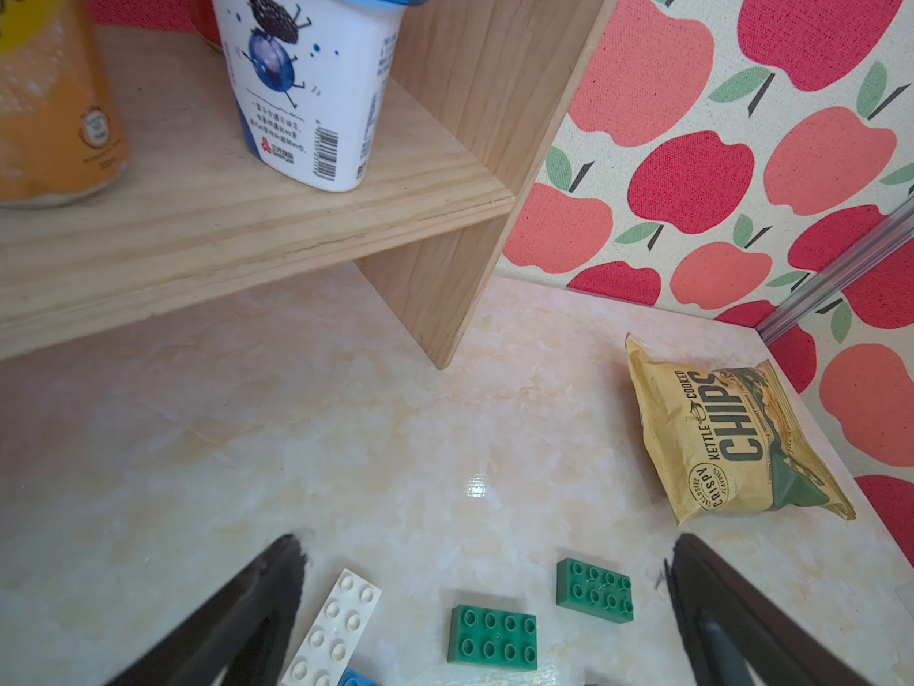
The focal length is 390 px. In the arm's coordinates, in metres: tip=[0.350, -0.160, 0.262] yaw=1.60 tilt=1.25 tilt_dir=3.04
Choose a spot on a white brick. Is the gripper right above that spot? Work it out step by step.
White brick: pixel (333, 629)
Where the gripper would land: (361, 660)
Offset right in the picture ≈ -0.024 m
Offset up in the picture ≈ 0.014 m
Picture right, in the arm's axes = (cos(yaw), sin(yaw)) = (cos(1.60), sin(1.60)) = (-0.029, 1.000)
Picture up, in the arm's axes = (-sin(yaw), cos(yaw)) = (-1.000, -0.029)
Move = offset right · picture right + offset up · picture up = -0.024 · (-0.029, 1.000) + 0.014 · (-1.000, -0.029) = (-0.013, -0.024) m
New position = tip + move = (0.350, -0.160) + (-0.013, -0.024) = (0.337, -0.184) m
Distance to move = √((-0.013)² + (-0.024)²) = 0.027 m
Lined up (within 0.02 m)? 0.027 ≥ 0.02, so no
